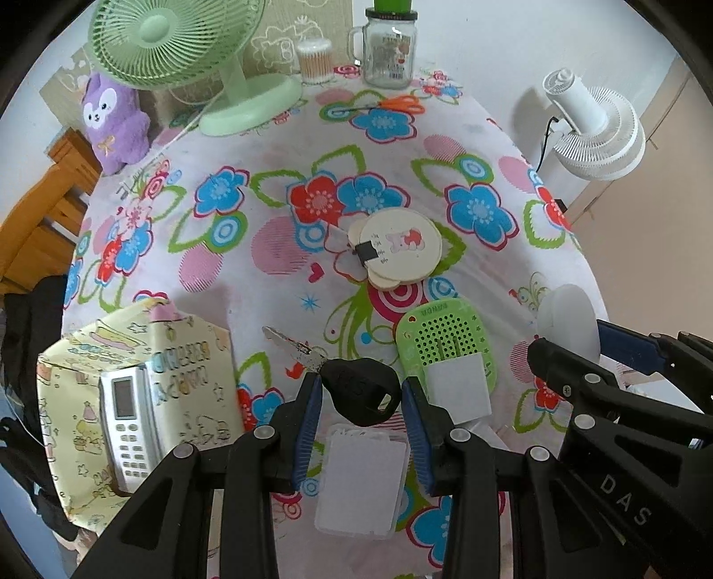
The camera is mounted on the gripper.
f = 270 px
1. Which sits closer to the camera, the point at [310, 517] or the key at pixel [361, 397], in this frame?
The key at pixel [361, 397].
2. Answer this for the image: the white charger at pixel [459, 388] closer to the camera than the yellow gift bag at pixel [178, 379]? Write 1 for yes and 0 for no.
0
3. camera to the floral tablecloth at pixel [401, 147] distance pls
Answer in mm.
Approx. 273 mm.
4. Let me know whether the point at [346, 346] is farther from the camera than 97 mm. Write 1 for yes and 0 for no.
1
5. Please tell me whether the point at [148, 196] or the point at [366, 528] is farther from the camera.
The point at [148, 196].
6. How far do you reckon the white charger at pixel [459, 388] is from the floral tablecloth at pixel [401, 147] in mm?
Approx. 262 mm.
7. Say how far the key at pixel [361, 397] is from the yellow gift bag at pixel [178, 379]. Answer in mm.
Approx. 101 mm.
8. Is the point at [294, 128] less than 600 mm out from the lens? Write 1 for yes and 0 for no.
1
